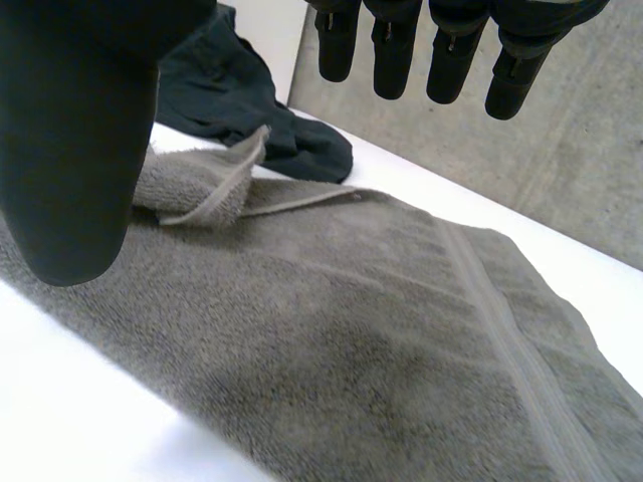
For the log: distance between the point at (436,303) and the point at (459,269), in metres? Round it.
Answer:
0.08
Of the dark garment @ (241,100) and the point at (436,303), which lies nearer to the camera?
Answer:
point at (436,303)
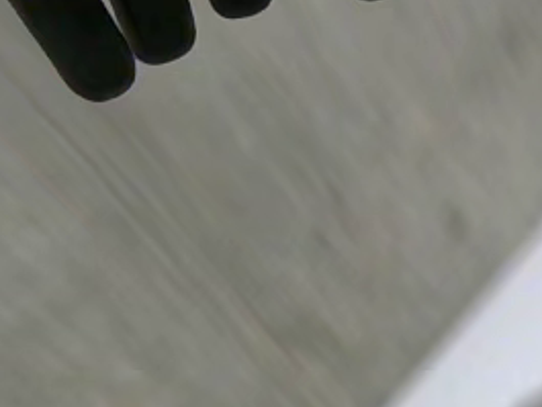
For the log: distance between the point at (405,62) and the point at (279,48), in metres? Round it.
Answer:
0.13
